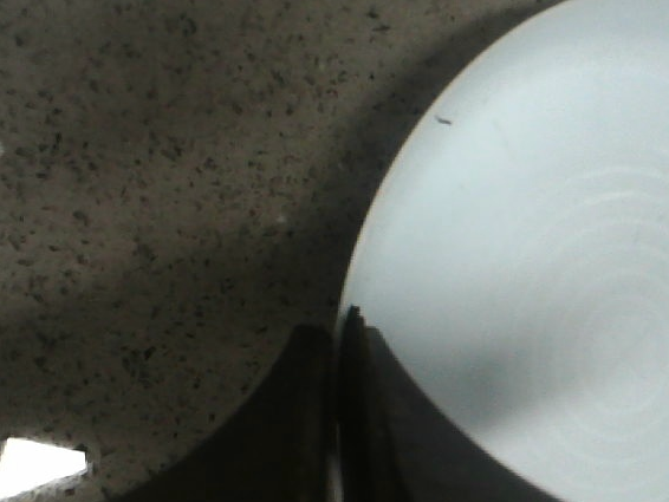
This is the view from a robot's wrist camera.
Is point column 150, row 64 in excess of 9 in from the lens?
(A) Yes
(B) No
B
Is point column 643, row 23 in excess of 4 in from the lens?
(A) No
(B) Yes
B
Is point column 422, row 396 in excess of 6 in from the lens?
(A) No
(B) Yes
A
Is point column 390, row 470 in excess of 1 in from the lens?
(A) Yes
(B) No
A
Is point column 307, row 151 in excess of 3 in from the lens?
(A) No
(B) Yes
B
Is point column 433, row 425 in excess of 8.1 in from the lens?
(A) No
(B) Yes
A
